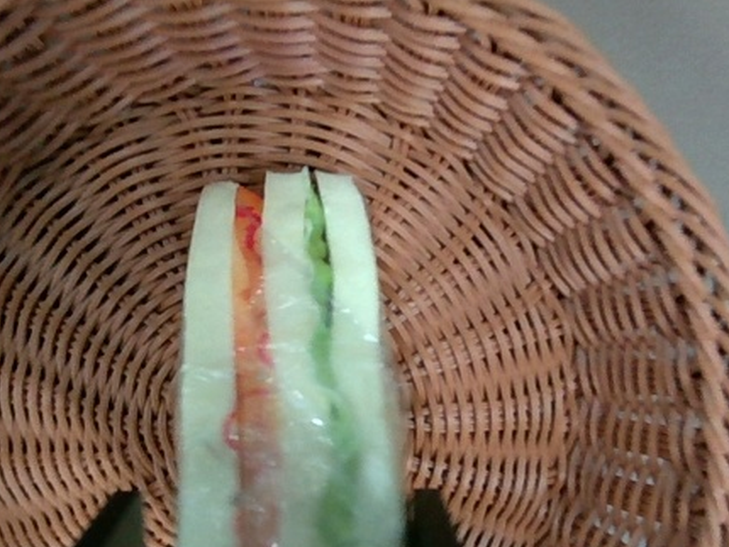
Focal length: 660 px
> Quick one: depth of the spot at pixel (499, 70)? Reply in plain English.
It's 7.0 inches away.
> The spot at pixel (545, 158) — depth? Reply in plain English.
Maybe 7.5 inches.
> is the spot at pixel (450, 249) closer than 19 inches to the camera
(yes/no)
Yes
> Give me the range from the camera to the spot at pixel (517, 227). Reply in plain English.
8.4 inches or so.
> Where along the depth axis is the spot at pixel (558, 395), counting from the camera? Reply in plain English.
That's 8.6 inches.
